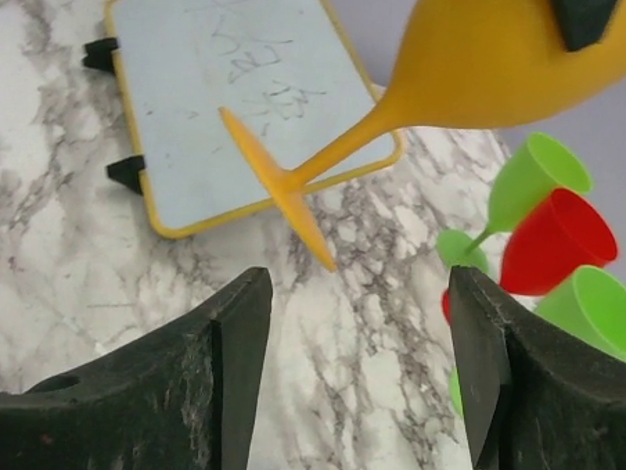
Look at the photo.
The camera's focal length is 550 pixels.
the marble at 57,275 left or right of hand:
Left
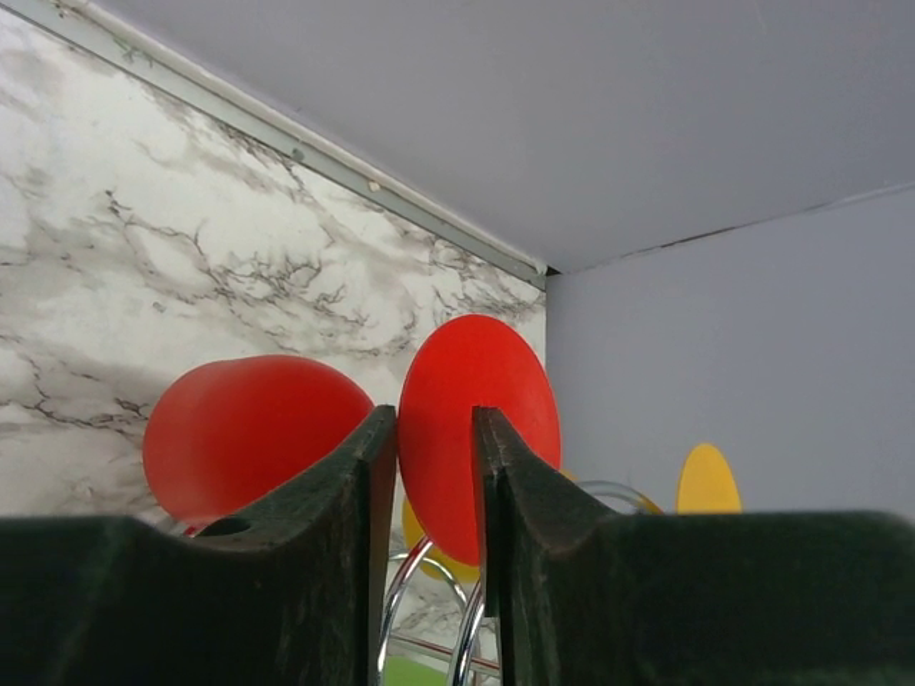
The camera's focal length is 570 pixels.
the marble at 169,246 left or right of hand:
Left
